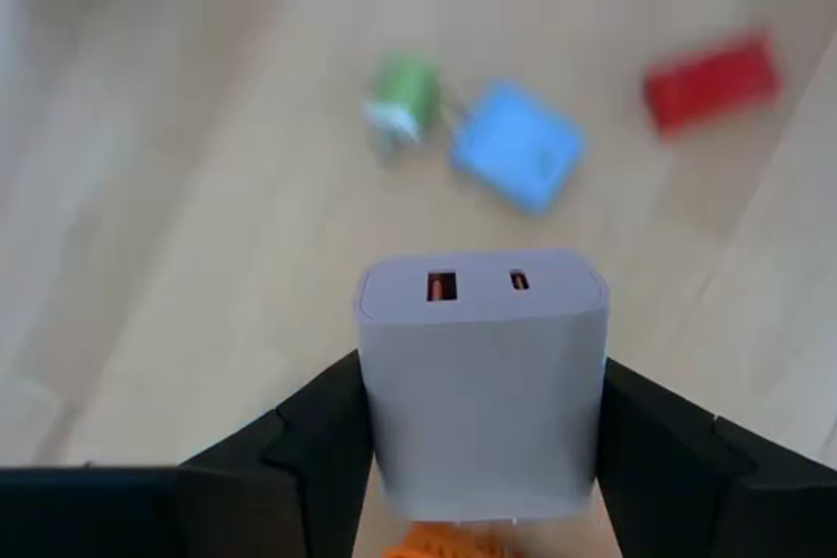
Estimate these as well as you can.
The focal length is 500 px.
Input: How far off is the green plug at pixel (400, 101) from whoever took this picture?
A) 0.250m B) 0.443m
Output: A
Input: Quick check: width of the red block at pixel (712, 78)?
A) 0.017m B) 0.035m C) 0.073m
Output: B
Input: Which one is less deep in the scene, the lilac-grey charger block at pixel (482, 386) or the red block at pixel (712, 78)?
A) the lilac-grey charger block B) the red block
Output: A
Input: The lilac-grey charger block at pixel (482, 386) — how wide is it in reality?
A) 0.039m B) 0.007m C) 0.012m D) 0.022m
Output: A
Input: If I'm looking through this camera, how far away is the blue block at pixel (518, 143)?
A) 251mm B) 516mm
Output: A
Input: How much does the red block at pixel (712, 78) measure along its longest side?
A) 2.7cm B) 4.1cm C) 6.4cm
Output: C
